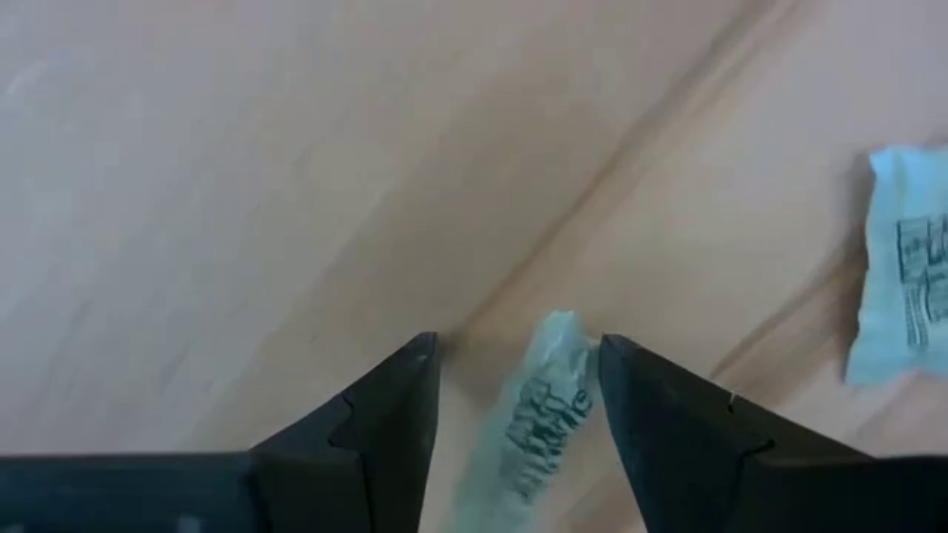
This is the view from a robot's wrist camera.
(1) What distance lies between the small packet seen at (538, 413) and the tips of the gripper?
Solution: 1.6 cm
